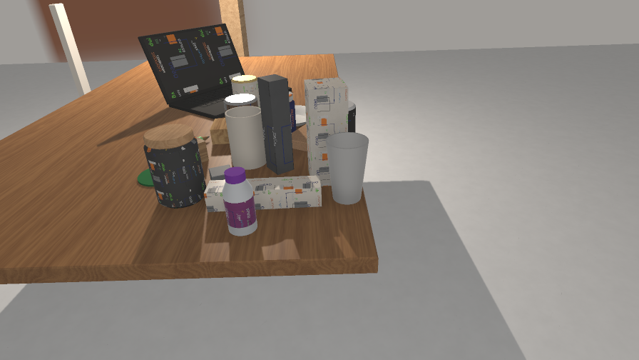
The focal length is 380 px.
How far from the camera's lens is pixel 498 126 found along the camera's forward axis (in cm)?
261.4

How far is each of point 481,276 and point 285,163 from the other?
97.0 cm

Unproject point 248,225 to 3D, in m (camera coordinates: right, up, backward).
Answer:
(-0.108, -0.069, -0.579)

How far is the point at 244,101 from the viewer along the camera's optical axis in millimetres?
821

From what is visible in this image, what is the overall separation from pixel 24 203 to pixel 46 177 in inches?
3.97

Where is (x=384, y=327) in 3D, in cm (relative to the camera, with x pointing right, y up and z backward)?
(20.1, -45.8, -118.5)

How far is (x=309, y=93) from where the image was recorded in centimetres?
62.1

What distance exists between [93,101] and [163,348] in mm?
809

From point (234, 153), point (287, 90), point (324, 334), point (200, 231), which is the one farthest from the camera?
point (324, 334)

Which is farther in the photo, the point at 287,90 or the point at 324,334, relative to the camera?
the point at 324,334

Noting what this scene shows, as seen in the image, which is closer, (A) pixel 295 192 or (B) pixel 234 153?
(A) pixel 295 192

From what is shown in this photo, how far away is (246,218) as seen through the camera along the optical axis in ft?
1.874

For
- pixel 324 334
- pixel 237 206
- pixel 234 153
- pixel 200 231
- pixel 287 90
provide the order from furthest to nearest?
pixel 324 334, pixel 234 153, pixel 287 90, pixel 200 231, pixel 237 206

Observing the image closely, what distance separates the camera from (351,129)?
782mm

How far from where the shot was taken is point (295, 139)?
854mm

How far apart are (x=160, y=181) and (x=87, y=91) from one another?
1.884 meters

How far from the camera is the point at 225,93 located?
1234mm

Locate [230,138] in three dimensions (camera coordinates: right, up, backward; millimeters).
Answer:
(-177, 82, -758)

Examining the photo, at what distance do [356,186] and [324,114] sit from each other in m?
0.132

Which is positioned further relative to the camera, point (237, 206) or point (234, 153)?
point (234, 153)

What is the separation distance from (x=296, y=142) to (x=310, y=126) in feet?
0.668

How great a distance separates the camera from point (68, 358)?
1.121 meters

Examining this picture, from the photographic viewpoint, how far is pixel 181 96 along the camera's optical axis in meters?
1.189
